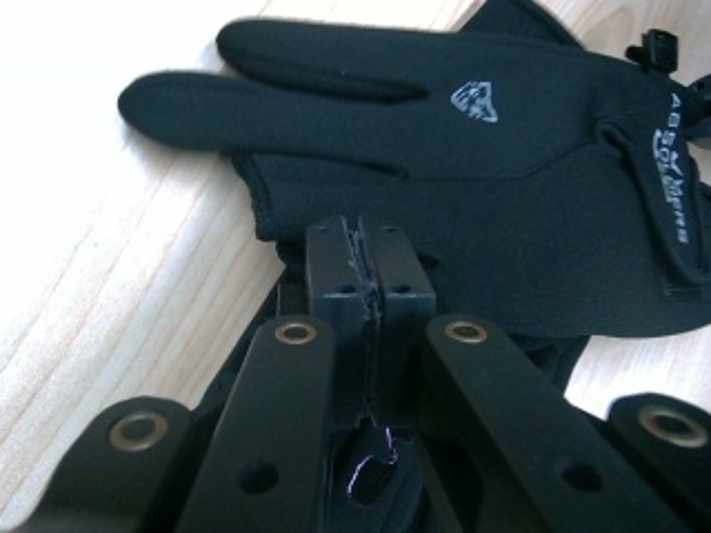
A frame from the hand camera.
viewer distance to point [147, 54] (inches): 5.4
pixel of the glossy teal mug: not visible
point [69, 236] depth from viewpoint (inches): 4.8
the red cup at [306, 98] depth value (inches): not in view
